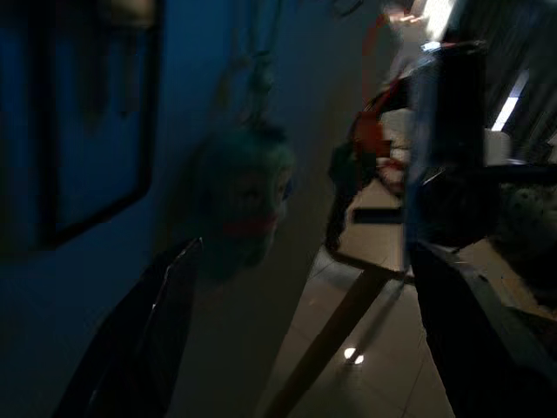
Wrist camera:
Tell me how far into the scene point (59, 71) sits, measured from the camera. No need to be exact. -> 12 centimetres
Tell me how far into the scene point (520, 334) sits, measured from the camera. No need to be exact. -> 7 centimetres
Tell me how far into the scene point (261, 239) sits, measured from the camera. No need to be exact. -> 22 centimetres
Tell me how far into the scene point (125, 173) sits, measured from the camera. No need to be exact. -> 16 centimetres
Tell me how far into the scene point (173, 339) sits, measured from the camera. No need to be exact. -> 8 centimetres
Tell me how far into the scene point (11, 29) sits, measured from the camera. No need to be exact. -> 10 centimetres
